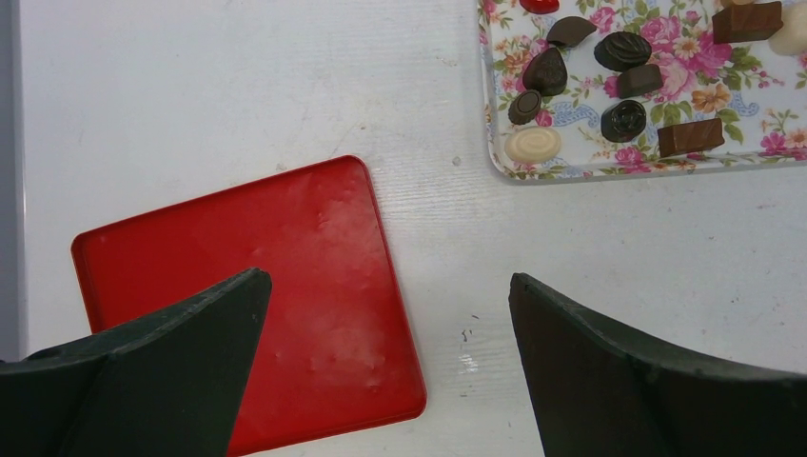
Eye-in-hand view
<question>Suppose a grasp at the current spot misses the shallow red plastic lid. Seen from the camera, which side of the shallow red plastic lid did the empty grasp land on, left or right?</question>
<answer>right</answer>
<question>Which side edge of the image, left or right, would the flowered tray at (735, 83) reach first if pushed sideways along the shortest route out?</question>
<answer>right</answer>
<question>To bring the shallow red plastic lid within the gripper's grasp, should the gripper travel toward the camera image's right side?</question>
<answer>no</answer>
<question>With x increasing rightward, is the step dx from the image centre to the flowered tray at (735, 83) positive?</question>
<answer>yes</answer>
